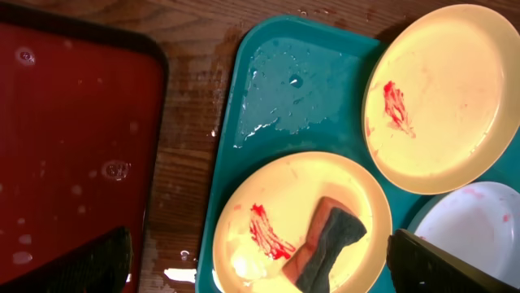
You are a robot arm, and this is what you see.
**Question:** Moving the mid-frame yellow plate at <305, 176> toward the wet black-rimmed red tray at <84, 70>: is that a move to the left or to the right in this view?
**Answer:** Left.

**Question:** The wet black-rimmed red tray at <84, 70> stays where it is. Does the turquoise rectangular plastic tray at <305, 62> need to be moved left or right to reach it?
**Answer:** Left.

**Question:** If the gripper moves 10 cm straight forward, do its fingertips overshoot the position level with the mid-frame yellow plate at <305, 176>? Answer yes or no.
**Answer:** No.

**Question:** Which vertical direction in the frame gets the mid-frame yellow plate at <305, 176> over to the turquoise rectangular plastic tray at <305, 62>?
**Answer:** Up.

**Question:** Down or up: in the picture, where is the wet black-rimmed red tray at <84, 70> compared with the mid-frame yellow plate at <305, 176>?
**Answer:** Up.

